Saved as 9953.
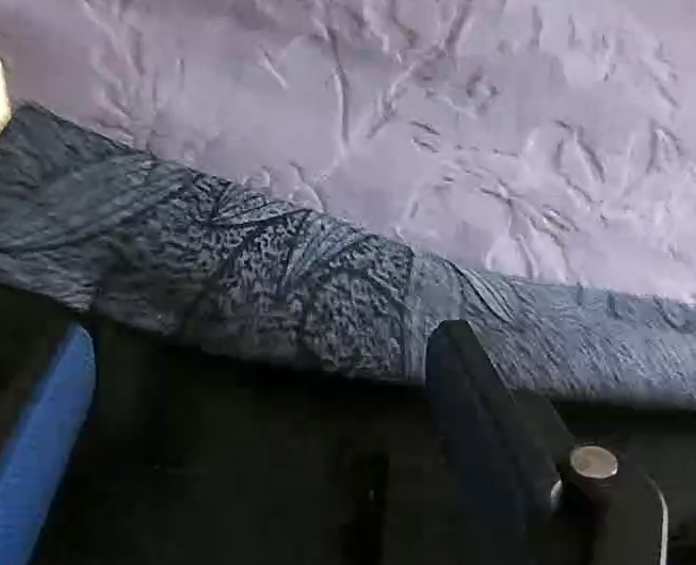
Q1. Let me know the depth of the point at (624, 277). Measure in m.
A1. 0.239

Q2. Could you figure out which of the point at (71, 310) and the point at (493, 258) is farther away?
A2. point at (493, 258)

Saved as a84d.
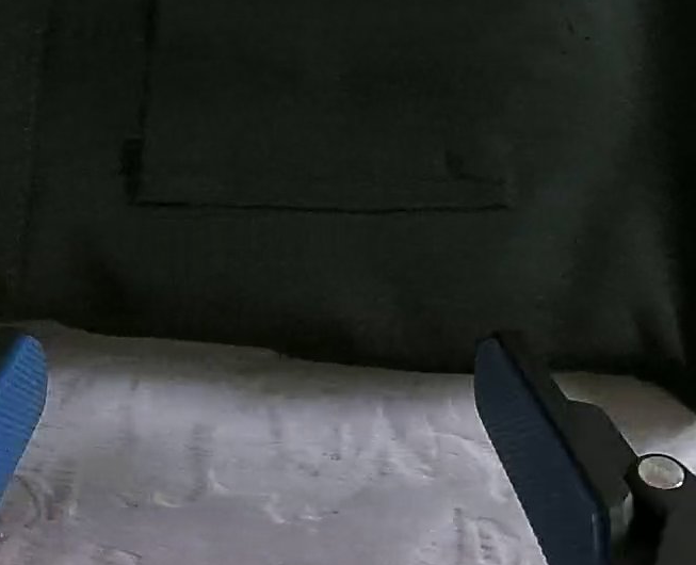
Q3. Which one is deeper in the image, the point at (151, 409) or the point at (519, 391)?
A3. point at (151, 409)

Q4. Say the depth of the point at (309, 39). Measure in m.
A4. 0.145

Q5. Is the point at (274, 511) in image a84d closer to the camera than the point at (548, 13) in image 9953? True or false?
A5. true

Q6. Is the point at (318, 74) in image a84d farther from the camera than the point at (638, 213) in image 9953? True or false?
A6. false

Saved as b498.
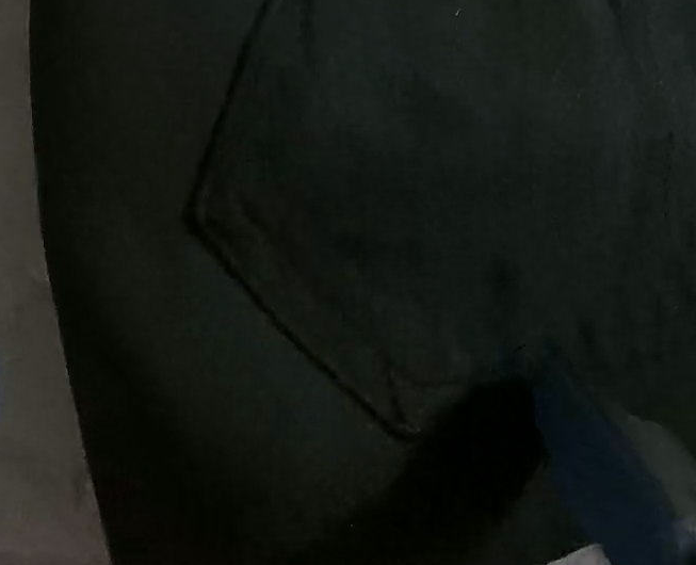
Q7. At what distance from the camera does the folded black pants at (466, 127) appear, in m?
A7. 0.127

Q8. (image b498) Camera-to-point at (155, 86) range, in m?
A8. 0.119

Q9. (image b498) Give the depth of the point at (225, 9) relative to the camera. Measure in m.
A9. 0.121

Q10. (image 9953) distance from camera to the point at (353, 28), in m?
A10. 0.235

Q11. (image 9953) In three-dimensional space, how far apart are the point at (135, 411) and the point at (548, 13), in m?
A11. 0.248

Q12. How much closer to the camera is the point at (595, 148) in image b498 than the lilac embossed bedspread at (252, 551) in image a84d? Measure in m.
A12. 0.035

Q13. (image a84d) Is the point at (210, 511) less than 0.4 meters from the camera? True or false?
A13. true

